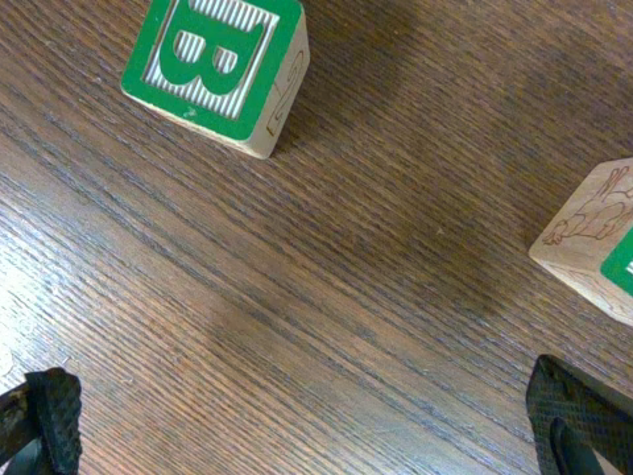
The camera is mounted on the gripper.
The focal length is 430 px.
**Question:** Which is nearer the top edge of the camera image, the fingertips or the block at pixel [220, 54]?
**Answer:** The block at pixel [220, 54] is nearer the top of the camera image than the fingertips.

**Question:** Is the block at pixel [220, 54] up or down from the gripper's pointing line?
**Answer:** It's up in the gripper's frame.

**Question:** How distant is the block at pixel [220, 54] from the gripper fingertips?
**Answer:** 7.3 centimetres in a straight line.

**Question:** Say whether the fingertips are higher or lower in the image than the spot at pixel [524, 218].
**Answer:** The fingertips are lower in the image.

